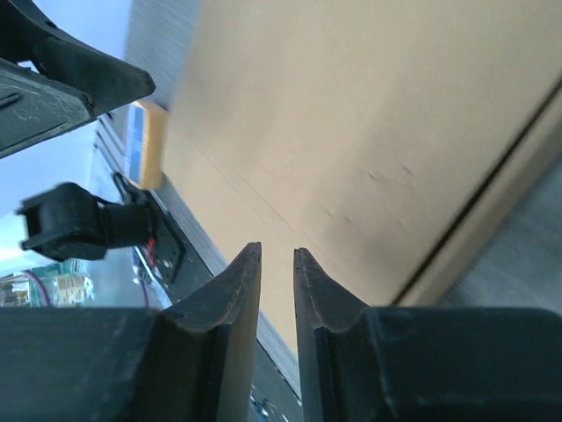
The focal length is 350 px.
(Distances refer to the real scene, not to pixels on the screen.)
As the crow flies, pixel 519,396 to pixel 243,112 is 23 centimeters.
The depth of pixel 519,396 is 3 centimeters.
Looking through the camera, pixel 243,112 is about 24 centimeters away.
